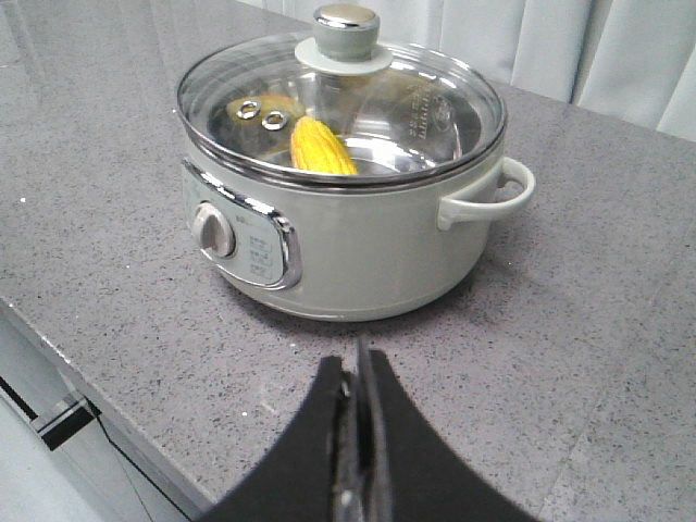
Tell me how wide the pot seen at (x=368, y=245) is. 24.4 centimeters.
